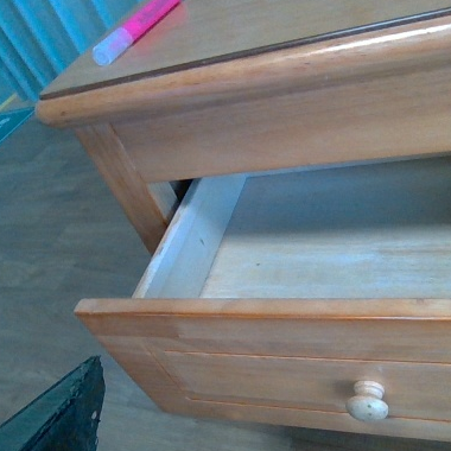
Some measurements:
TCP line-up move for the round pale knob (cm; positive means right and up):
+5.8, -13.6
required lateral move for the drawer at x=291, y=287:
right
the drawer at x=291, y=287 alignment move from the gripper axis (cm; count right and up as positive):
+2.6, -15.3
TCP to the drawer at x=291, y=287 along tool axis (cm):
26.8
